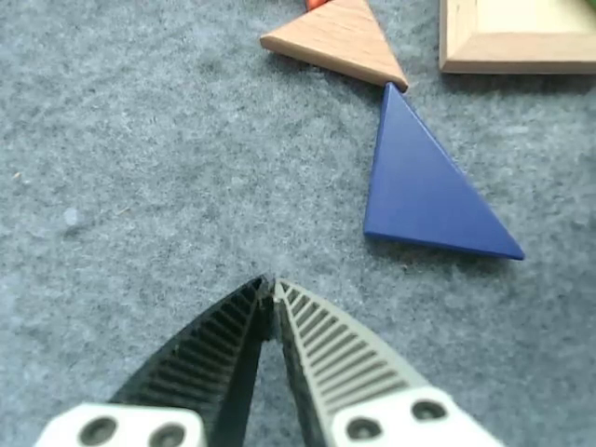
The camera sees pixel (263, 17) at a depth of 5.5 inches.
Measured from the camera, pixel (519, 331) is 5.0 inches away.
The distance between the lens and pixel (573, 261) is 5.0 inches.
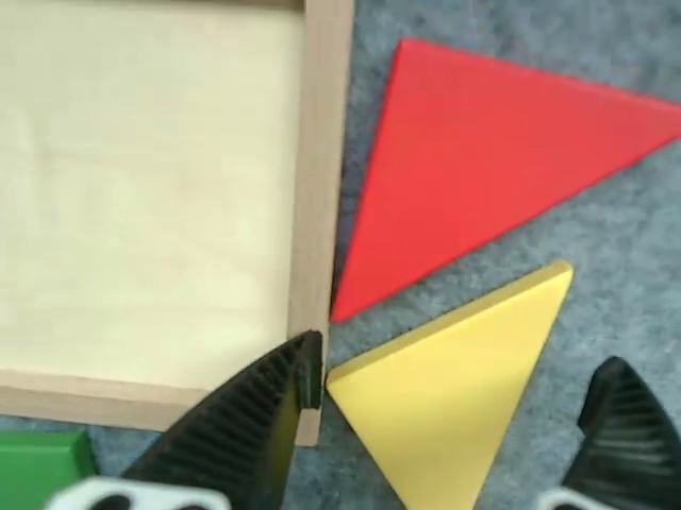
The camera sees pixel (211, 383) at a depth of 5.2 inches.
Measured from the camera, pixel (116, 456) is 5.8 inches away.
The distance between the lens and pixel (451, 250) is 4.4 inches.
